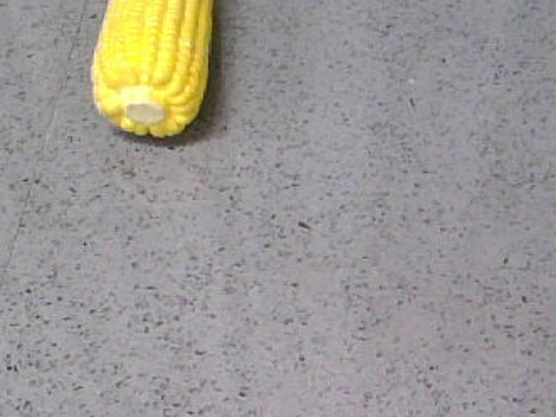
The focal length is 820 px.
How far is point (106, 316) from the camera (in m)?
0.334
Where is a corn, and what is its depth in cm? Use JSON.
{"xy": [152, 59], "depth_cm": 36.9}
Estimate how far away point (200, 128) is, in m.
0.401
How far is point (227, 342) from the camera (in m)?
0.327
